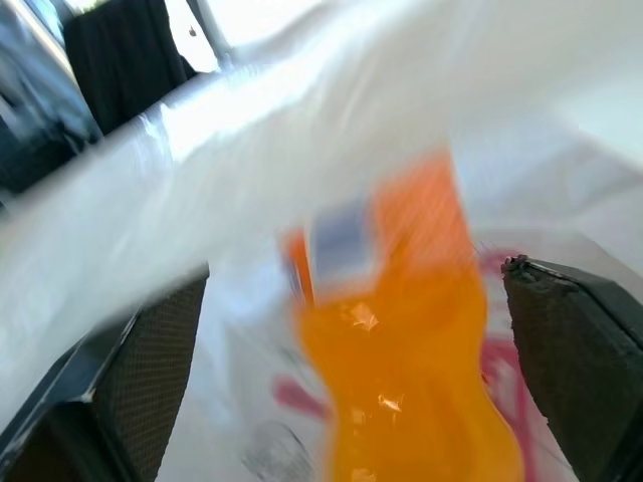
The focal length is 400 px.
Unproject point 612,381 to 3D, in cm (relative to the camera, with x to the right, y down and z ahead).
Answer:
(4.8, 2.3, 6.3)

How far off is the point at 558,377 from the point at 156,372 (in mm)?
78

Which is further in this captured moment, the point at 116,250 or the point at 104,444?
the point at 116,250

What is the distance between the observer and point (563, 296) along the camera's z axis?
75 millimetres

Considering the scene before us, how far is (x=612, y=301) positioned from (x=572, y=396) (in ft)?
0.063

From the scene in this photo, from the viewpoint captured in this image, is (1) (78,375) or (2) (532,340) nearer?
(1) (78,375)

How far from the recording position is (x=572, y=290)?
7.4cm

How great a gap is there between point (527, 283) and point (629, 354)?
0.029 m

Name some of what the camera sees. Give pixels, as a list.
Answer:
- blue label (342, 242)

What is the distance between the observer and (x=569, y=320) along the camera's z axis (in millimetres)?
74

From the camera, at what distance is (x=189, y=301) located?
0.313 ft

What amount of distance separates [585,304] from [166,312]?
0.263ft

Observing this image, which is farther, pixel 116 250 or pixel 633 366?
pixel 116 250

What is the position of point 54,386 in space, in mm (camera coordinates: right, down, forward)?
(-41, 23, 61)

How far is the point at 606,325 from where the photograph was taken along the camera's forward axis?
0.066 m

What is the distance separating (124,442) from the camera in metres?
0.063

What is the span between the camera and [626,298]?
0.235 feet

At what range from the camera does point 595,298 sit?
0.071 meters
